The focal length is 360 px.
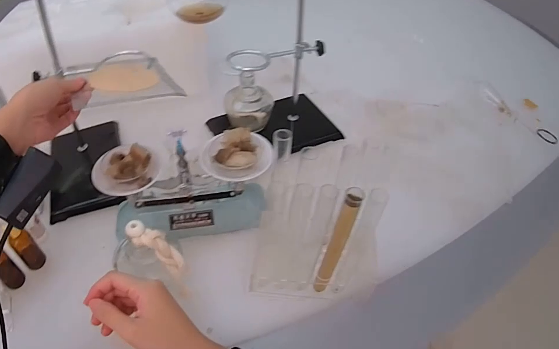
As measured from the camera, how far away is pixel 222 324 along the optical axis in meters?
0.36

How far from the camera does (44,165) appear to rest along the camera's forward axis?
0.25 m

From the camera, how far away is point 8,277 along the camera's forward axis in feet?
1.10

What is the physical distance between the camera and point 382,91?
687mm

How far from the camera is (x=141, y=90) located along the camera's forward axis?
364mm

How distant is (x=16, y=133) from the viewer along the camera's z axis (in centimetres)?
25.0

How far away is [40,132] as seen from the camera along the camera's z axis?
280 millimetres

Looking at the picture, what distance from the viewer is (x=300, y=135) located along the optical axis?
57.4 centimetres
